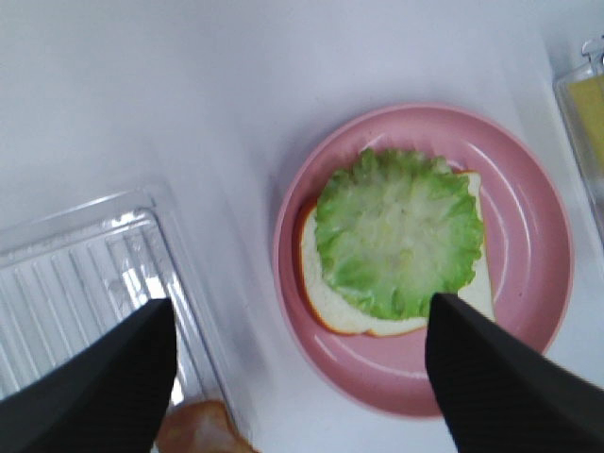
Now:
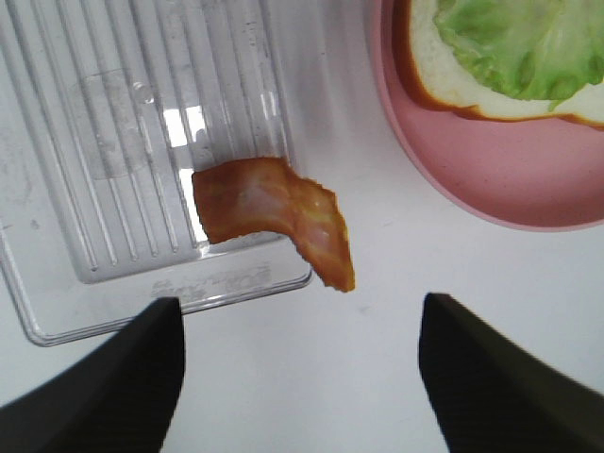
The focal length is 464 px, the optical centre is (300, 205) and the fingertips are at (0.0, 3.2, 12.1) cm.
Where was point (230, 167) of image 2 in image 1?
[185, 412]
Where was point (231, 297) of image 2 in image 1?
out of view
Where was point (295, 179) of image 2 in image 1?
[237, 437]
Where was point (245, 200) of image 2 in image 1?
[201, 436]
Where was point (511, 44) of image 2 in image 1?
[382, 286]
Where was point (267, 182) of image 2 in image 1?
[217, 419]
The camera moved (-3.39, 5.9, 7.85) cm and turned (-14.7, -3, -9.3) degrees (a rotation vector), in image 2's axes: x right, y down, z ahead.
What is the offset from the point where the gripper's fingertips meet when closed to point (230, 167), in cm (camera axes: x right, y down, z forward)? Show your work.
In image 1: (185, 412)
Lens distortion: small
Corrected for the turn = (185, 412) rotated by (14.7, 3, 9.3) degrees = (198, 263)
Parallax in y = 263 − 167 = 96 px
Pixels from centre = 263 − 205 = 58 px
Depth = (focal length × move down − pixels from centre × move ahead) / parallax = (464 × 5.9 − 58 × 7.85) / 96 = (2737.6 − 455.3) / 96 = 2282.3 / 96 = 23.8 cm
Right of the camera = (x − centre x) × depth / focal length = (230 − 300) × 23.8 / 464 = -3.6 cm
Down from the camera = (y − centre y) × depth / focal length = (167 − 205) × 23.8 / 464 = -1.9 cm
From the fingertips = (right, down, depth) − fingertips = (-3.6, -1.9, 23.8) − (0.0, 3.2, 12.1) = (-3.6, -5.1, 11.7) cm
Between the fingers? no
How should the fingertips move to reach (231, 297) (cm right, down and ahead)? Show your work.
In image 1: out of view, so can't triangulate
Depth ≈ 21.8 cm
Right of the camera = (x − centre x) × depth / focal length = (231 − 300) × 21.8 / 464 = -3.2 cm
Down from the camera = (y − centre y) × depth / focal length = (297 − 205) × 21.8 / 464 = 4.3 cm
From the fingertips = (right, down, depth) − fingertips = (-3.2, 4.3, 21.8) − (0.0, 3.2, 12.1) = (-3.2, 1.1, 9.7) cm
Between the fingers? no
